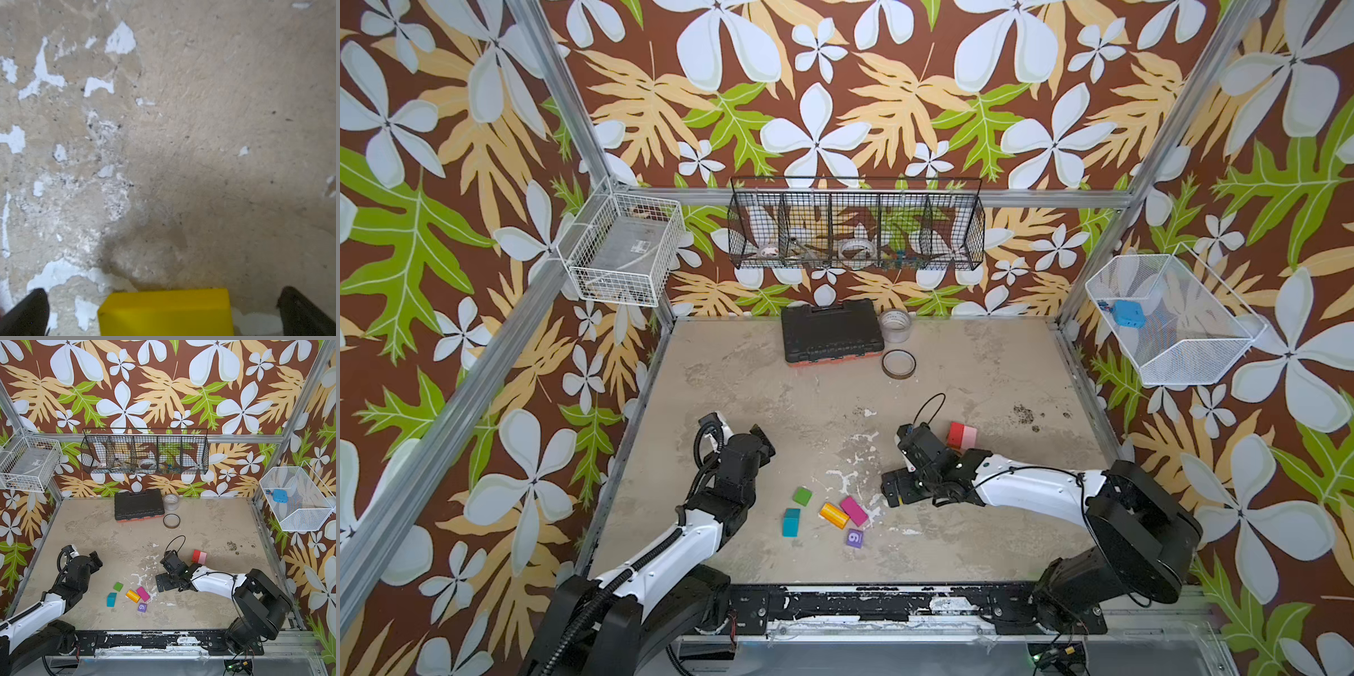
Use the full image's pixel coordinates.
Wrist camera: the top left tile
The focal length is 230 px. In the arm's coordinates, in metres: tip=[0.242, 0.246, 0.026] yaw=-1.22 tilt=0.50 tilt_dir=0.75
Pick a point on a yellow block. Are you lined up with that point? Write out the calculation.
Yellow block: at (168, 333)
Spot straight below the gripper: (166, 286)
Error right in the image ≈ 0.002 m
Error up in the image ≈ -0.014 m
Image right, in the arm's axes = (cos(yaw), sin(yaw)) = (cos(-1.22), sin(-1.22)) = (0.344, -0.939)
Image up, in the arm's axes = (-sin(yaw), cos(yaw)) = (0.939, 0.344)
Move = error right * image right + error up * image up = 0.002 * (0.344, -0.939) + (-0.014) * (0.939, 0.344) = (-0.012, -0.007) m
Goal = tip + move = (0.242, 0.246) + (-0.012, -0.007) = (0.230, 0.239) m
Distance to move = sqrt((-0.012)^2 + (-0.007)^2) = 0.014 m
Lined up (within 0.02 m)? 0.014 < 0.02, so yes
